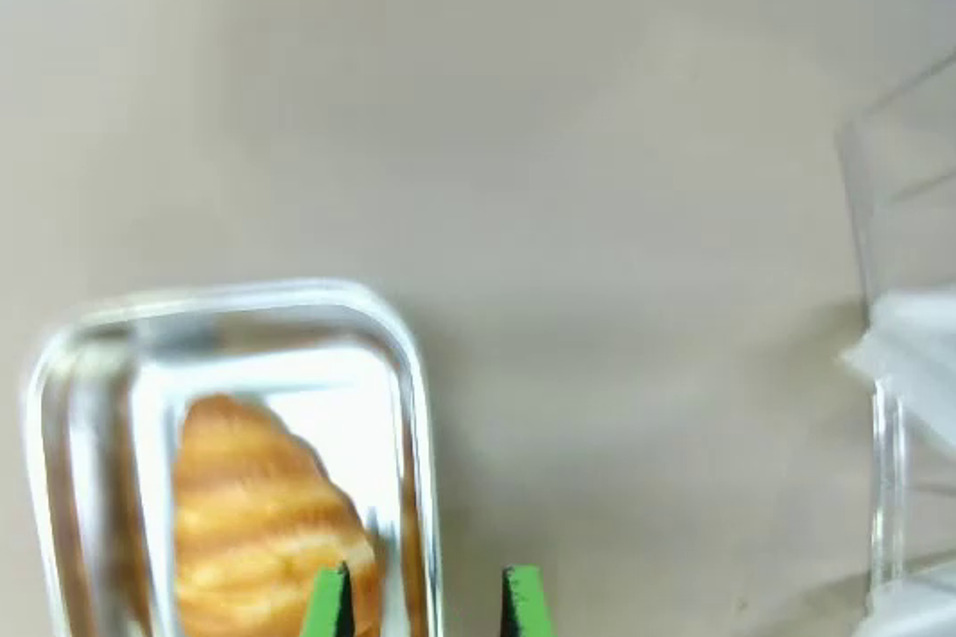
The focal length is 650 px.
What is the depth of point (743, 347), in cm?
21.7
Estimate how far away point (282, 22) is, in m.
0.23
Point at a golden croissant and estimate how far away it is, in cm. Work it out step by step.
Position in the image: (264, 521)
Edges: (176, 586), (378, 581)
Apparent size = sqrt((378 - 176)^2 + (586 - 581)^2) = 202 px
Real size: about 6.8 cm
Depth = focal length * real size / apparent size = 650 * 6.8 / 202 = 21.9 cm
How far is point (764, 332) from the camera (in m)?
0.22
